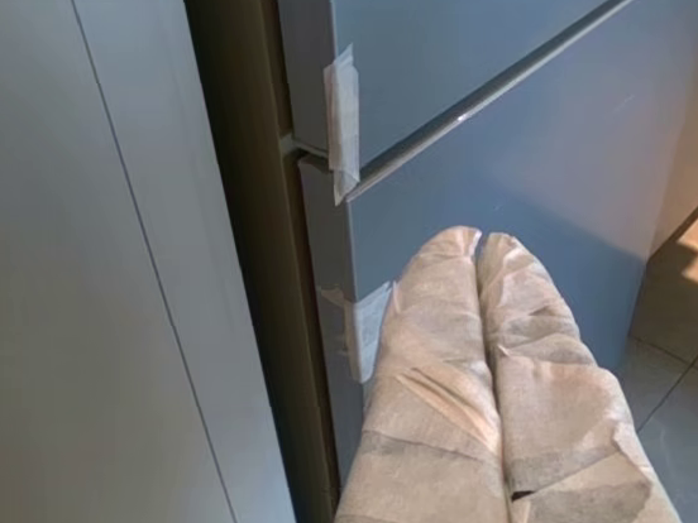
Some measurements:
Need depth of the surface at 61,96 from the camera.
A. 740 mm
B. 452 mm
B
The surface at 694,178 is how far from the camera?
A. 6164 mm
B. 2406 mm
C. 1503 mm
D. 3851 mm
C
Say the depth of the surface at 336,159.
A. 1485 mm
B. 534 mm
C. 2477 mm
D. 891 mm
B
